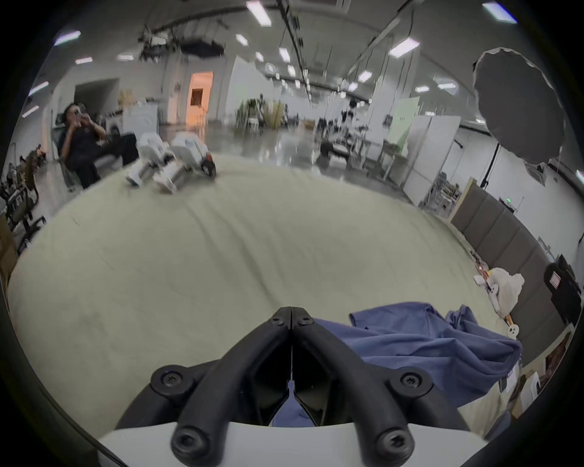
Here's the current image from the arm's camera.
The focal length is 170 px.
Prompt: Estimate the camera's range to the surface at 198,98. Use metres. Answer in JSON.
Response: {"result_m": 4.48}

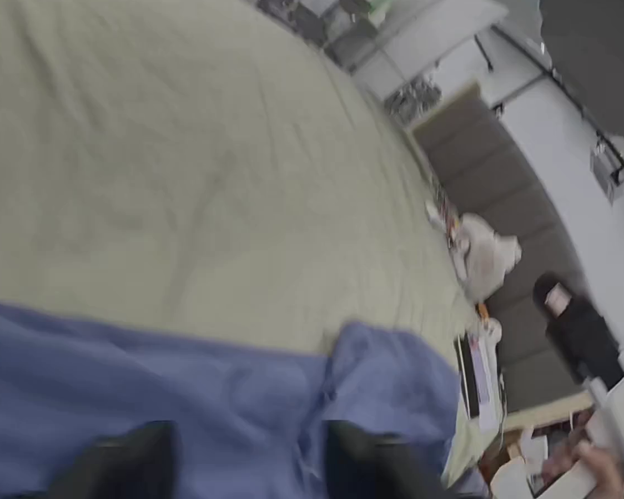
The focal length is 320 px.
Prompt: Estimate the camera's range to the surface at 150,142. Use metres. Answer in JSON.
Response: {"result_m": 0.23}

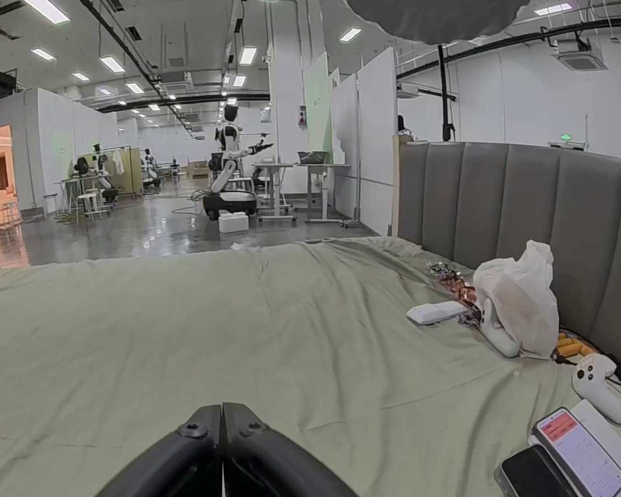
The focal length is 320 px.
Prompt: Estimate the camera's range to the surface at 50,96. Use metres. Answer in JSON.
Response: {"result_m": 4.75}

